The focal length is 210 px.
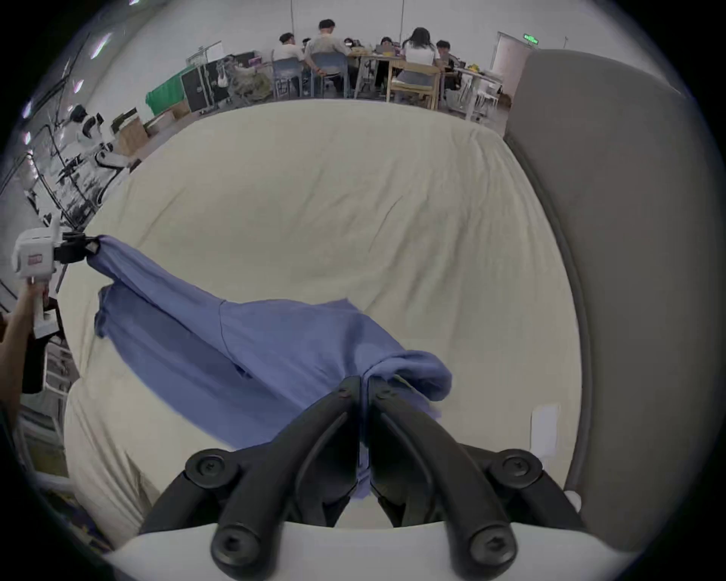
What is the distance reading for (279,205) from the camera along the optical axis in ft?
1.22

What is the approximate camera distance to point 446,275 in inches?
12.09

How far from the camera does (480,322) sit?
273 millimetres

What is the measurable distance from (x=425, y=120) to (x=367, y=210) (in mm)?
645

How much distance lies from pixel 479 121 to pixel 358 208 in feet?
11.95

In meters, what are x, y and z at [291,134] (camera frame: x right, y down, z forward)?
(-0.228, -0.499, 0.547)

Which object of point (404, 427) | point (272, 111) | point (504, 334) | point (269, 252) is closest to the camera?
point (404, 427)

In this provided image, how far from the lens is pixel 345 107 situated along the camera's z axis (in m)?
0.71

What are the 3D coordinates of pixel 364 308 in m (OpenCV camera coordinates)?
(0.002, 0.023, 0.279)

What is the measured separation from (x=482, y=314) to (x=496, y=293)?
0.160 feet

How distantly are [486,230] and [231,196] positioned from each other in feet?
1.77

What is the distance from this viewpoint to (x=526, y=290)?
0.30m

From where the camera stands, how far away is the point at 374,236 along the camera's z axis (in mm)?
337

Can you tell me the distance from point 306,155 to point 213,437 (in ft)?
1.95

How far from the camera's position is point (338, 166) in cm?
43.7

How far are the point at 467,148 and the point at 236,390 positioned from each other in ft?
2.64

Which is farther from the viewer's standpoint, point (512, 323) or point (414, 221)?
point (414, 221)

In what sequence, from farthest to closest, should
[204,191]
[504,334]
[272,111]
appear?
[272,111] > [204,191] > [504,334]

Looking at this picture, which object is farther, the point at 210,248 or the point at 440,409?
the point at 210,248

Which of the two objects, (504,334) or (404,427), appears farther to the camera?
(504,334)

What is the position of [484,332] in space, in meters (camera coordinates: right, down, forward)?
(0.170, 0.058, 0.265)

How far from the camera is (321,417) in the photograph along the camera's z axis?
0.08m

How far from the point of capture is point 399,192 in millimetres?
394
